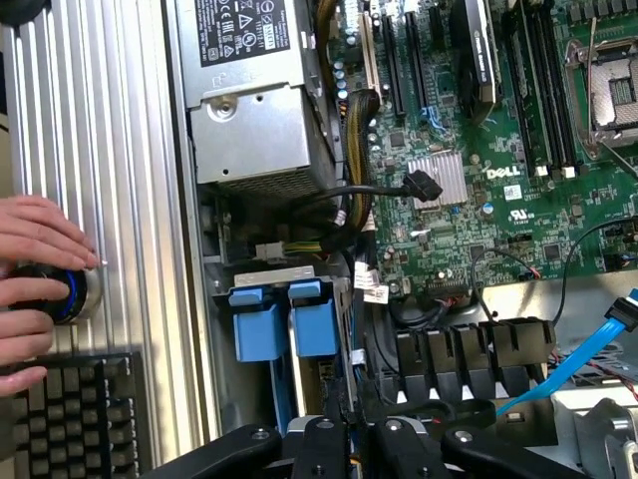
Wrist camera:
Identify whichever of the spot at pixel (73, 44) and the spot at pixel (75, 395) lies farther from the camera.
The spot at pixel (73, 44).
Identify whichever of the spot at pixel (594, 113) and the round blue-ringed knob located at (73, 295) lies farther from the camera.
The round blue-ringed knob located at (73, 295).
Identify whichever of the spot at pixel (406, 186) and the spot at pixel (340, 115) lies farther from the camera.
The spot at pixel (340, 115).
